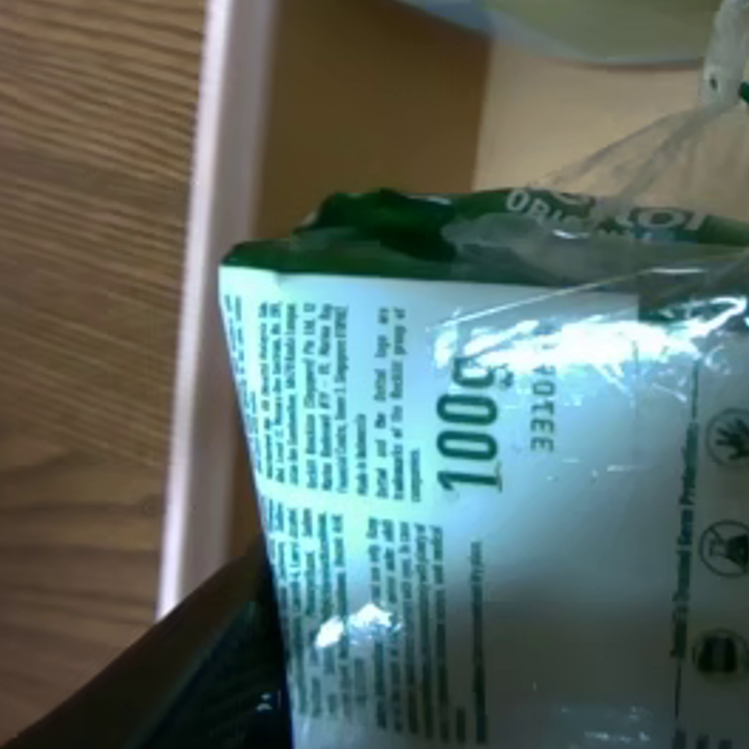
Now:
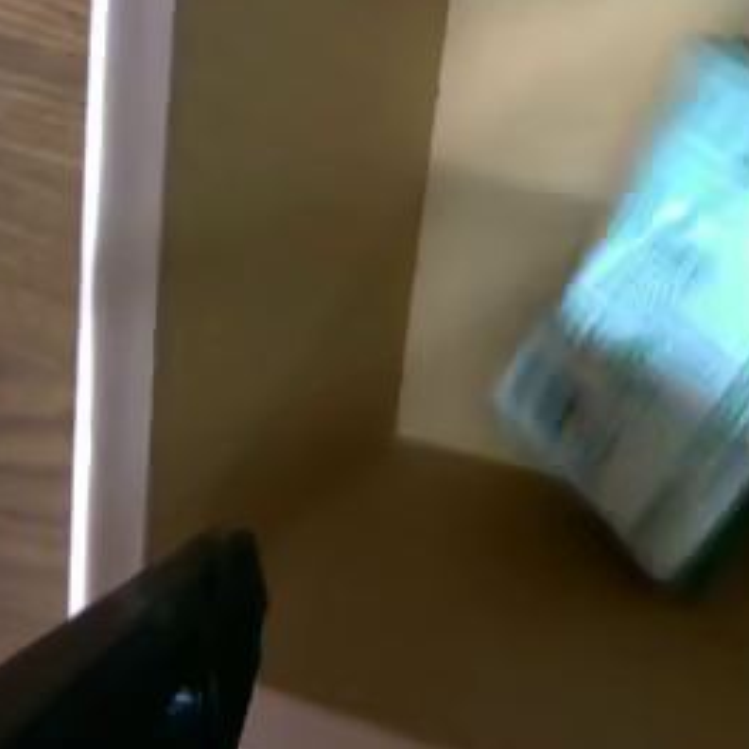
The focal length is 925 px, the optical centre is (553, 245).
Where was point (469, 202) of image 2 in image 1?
hidden
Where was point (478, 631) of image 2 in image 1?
hidden
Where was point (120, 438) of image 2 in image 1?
[206, 506]
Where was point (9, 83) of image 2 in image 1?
[106, 210]
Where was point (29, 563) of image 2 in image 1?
[102, 643]
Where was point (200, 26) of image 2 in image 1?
[278, 176]
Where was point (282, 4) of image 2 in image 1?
[341, 154]
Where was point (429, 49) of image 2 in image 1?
[463, 180]
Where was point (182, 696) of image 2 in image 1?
on the gripper
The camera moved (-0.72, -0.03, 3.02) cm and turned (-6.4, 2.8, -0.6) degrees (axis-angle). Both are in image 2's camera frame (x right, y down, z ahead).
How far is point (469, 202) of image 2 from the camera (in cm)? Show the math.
Same point in image 1: hidden, so can't triangulate
Depth ~ 20.9 cm
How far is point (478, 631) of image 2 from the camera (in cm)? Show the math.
Same point in image 1: hidden, so can't triangulate
Depth ~ 15.8 cm
